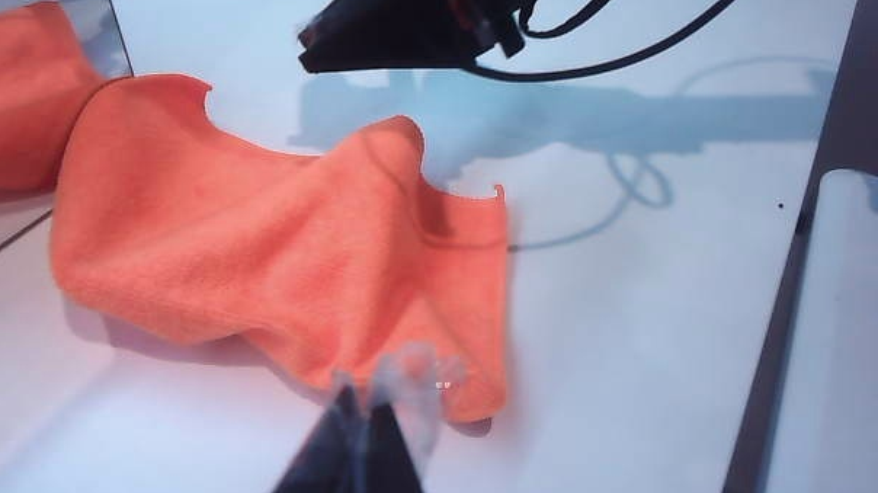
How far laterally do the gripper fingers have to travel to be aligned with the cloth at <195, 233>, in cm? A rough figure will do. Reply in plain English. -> The sideways correction needed to align the end effector with the cloth at <195, 233> is 10 cm to the left.
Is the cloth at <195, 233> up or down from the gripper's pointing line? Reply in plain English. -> To aim directly at the cloth at <195, 233>, the end effector must shift, in its own frame, down.
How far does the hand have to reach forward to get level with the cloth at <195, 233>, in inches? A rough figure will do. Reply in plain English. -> The fingertips would come level with the cloth at <195, 233> after a forward move of 7 in.
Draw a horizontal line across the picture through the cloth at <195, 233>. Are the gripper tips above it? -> No.
